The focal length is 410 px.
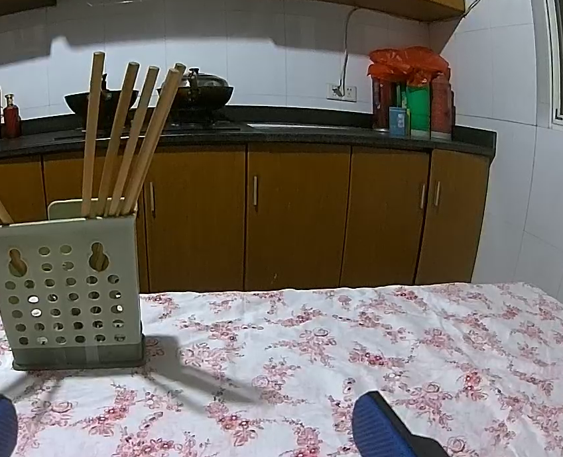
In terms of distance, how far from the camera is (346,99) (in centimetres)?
214.0

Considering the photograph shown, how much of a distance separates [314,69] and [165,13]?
0.81m

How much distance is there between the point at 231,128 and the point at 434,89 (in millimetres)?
1127

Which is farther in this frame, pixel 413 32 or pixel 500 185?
pixel 413 32

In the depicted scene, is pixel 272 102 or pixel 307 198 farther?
pixel 272 102

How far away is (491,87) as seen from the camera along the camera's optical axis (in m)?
1.73

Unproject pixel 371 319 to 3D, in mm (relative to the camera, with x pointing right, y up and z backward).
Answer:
(112, -106, -480)

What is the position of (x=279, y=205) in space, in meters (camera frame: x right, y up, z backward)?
(-0.006, 0.089, -1.599)

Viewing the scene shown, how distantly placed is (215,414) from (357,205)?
1454 millimetres

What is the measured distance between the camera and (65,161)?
1340 mm

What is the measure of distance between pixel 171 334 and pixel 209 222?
1.16m

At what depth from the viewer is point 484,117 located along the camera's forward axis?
181.9 cm

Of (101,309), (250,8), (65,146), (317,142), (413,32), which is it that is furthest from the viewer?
(413,32)

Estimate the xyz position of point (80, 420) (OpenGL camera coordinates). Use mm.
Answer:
(-151, -149, -262)

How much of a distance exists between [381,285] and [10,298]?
168.8 centimetres

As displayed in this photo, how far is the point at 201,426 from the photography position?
0.913 ft

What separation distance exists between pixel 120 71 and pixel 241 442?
6.443 feet

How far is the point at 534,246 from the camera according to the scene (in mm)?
1528

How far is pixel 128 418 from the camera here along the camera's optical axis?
0.27 meters

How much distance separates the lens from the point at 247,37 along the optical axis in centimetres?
193.4

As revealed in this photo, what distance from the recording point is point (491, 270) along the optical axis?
5.909ft

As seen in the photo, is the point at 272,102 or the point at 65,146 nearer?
the point at 65,146

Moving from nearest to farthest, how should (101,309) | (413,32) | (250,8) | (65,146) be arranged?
(101,309) → (65,146) → (250,8) → (413,32)
